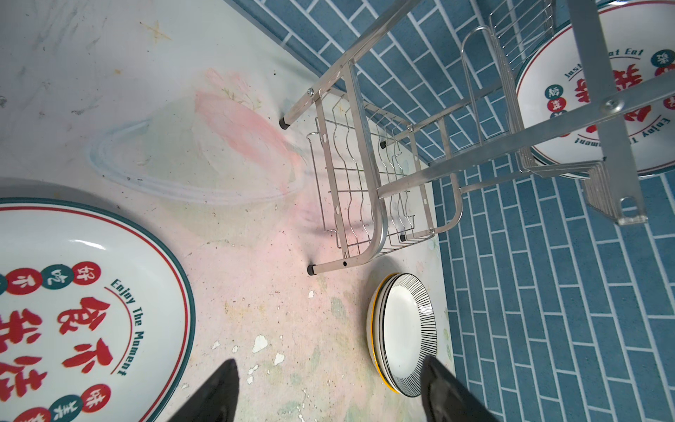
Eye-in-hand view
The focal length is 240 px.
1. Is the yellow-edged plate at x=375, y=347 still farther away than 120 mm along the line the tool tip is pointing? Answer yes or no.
Yes
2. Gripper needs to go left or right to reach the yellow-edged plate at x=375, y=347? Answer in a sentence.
To bring the tool in line with the yellow-edged plate at x=375, y=347, nudge it right.
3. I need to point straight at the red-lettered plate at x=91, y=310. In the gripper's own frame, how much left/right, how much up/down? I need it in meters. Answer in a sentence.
The sideways and vertical offset from the gripper's axis to the red-lettered plate at x=91, y=310 is 0.202 m to the left and 0.062 m down.
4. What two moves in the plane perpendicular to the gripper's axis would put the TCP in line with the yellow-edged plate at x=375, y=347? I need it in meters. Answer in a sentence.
To center the yellow-edged plate at x=375, y=347 on the tool axis, the gripper moves 0.076 m to the right and 0.255 m down.
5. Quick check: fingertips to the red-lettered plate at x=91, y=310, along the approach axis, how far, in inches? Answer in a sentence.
The approach-axis offset between the TCP and the red-lettered plate at x=91, y=310 is 3.4 in.
